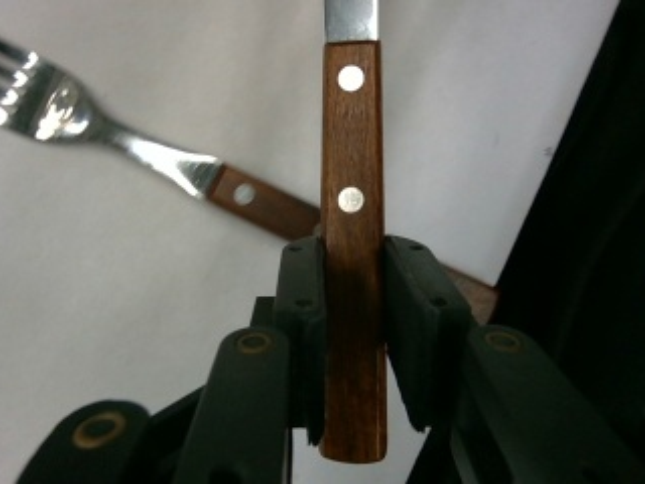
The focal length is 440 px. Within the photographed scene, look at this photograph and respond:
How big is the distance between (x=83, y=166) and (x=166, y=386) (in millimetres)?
75

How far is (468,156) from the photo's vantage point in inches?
5.94

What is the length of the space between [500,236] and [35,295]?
0.154 m

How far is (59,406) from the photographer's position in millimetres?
135

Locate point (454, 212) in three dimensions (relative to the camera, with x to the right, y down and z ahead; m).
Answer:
(0.045, -0.010, 0.150)

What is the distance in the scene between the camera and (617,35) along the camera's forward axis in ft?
0.550

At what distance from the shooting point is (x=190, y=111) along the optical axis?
141 millimetres

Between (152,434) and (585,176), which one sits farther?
(585,176)

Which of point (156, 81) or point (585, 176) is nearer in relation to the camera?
point (156, 81)

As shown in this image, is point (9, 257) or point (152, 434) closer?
point (152, 434)

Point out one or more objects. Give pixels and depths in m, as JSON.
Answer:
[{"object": "fork", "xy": [41, 101], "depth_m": 0.134}, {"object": "knife", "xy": [353, 202], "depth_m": 0.087}]

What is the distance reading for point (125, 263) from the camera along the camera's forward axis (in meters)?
0.138

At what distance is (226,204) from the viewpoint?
13.3cm

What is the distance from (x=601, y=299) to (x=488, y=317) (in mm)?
78

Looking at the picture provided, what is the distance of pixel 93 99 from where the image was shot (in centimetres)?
13.8

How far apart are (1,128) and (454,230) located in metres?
0.150

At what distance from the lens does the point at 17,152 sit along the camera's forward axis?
0.135 metres

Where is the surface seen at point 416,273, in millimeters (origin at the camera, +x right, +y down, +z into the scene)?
(17, 6, 81)
